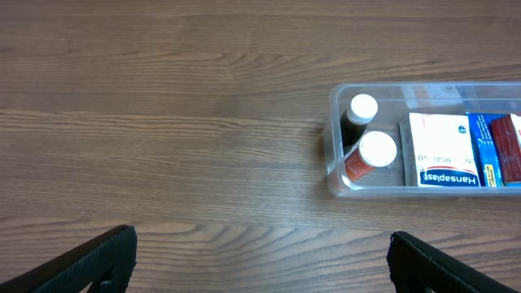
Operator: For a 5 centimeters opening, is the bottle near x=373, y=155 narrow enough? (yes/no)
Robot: yes
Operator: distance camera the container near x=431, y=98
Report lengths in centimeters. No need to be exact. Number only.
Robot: 34
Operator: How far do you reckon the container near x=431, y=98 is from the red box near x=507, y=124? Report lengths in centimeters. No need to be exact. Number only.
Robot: 10
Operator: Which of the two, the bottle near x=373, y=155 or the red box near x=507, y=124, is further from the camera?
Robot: red box
